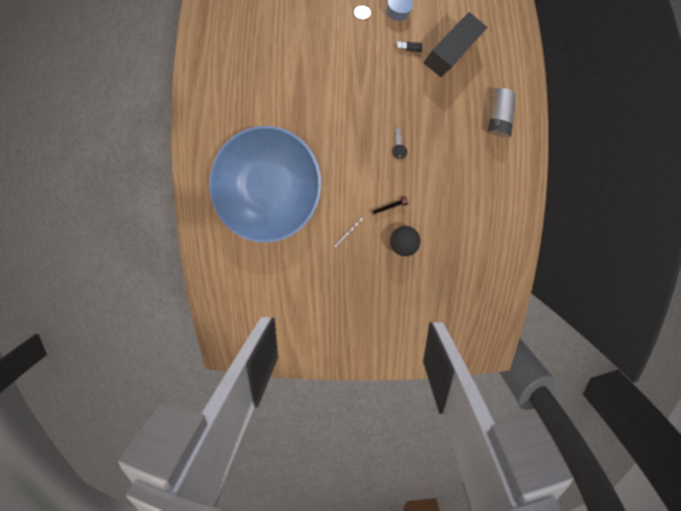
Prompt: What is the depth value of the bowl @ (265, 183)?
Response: 0.372 meters.

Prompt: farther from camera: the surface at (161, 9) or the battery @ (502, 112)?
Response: The surface at (161, 9).

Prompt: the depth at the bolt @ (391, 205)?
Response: 0.371 meters.

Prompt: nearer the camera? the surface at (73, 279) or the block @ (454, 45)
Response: The block @ (454, 45).

